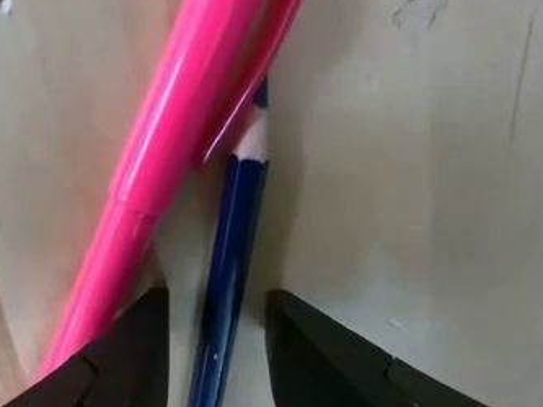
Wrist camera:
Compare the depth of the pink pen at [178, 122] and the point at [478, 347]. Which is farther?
point at [478, 347]
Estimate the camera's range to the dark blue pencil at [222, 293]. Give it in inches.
4.0
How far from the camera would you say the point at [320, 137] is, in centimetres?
9.9
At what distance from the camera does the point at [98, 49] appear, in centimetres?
8.8
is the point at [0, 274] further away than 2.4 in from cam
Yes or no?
Yes.
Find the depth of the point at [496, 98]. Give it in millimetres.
101
